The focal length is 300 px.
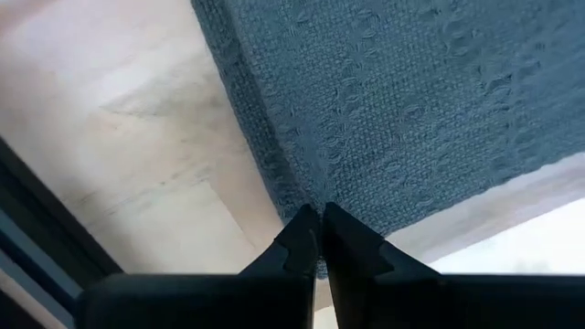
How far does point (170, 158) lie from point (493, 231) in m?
0.156

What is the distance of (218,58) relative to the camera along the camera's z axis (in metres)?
0.110

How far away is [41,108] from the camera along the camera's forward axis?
0.118 m

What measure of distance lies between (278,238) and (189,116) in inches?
2.78

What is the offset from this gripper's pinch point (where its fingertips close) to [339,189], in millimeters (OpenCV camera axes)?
(9, -9, 19)

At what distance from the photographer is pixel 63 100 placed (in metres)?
0.117

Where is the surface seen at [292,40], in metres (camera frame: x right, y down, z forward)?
(-0.001, -0.047, 0.108)

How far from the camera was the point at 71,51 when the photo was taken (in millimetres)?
110

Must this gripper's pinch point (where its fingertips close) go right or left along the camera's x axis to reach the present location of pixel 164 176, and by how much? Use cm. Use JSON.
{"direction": "left", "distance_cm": 6.8}

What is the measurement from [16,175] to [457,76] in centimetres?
18.5

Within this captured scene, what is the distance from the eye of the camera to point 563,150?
0.126 meters

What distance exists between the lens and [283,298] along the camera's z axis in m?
0.034

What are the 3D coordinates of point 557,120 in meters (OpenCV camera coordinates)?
(0.108, -0.020, 0.121)

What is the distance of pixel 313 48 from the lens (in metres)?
0.110

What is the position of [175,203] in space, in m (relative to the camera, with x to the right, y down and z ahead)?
(-0.055, 0.016, 0.136)

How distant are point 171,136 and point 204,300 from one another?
0.335 ft

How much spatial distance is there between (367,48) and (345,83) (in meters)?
0.015

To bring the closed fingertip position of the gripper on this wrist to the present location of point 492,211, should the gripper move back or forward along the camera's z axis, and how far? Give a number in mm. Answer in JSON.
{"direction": "forward", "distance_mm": 30}

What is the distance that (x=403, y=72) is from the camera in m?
0.114

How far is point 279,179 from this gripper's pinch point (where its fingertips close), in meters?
0.028

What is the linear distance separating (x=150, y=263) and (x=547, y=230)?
19.9 cm

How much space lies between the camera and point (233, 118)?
0.121 m
